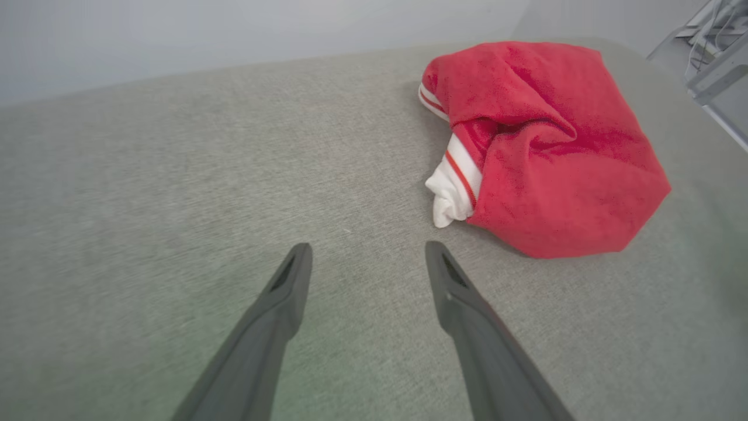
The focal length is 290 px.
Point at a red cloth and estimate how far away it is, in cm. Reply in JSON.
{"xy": [575, 186], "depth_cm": 17.7}
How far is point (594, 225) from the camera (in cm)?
17.8
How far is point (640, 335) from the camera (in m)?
0.190
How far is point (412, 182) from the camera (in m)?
0.207
